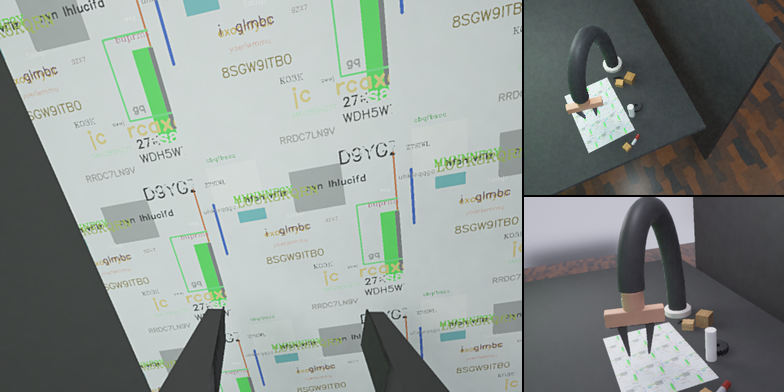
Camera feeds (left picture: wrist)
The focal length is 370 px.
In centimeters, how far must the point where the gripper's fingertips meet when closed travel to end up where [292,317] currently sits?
2.7

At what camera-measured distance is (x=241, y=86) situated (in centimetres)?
11.0

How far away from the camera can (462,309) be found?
0.455 ft

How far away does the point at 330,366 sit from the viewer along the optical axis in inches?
5.98

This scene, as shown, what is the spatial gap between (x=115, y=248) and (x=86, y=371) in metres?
0.07

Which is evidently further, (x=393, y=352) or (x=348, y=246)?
(x=348, y=246)

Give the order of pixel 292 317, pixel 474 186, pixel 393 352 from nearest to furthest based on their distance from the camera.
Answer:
1. pixel 393 352
2. pixel 474 186
3. pixel 292 317

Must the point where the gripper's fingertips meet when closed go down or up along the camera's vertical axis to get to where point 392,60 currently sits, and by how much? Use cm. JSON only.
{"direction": "up", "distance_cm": 8.0}

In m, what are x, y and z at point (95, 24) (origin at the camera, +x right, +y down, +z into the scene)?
(-0.047, -0.049, 0.105)

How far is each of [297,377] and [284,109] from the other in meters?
0.11

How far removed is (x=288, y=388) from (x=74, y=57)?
14.8cm

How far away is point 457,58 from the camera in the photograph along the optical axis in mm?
105

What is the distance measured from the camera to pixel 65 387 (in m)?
0.16

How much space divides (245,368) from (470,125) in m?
0.12

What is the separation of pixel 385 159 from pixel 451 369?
3.81 inches

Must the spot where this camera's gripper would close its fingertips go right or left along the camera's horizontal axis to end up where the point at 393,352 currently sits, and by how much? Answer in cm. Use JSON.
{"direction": "right", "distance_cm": 2.4}

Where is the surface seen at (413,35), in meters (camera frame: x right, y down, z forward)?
(0.043, -0.045, 0.103)

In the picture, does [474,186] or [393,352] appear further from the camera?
[474,186]

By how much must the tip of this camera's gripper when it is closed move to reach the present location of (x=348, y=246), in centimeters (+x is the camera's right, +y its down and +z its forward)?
(2.0, -2.3, 1.3)

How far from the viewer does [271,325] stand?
0.14 m

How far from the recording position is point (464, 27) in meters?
0.10

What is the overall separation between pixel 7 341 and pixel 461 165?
0.609 feet

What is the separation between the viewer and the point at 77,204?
0.416 ft

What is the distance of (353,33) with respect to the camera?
104mm

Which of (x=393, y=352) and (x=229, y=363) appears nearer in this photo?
(x=393, y=352)

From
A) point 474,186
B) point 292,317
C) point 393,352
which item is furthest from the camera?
point 292,317

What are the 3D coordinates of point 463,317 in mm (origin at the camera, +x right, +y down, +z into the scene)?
(77, 46, 140)
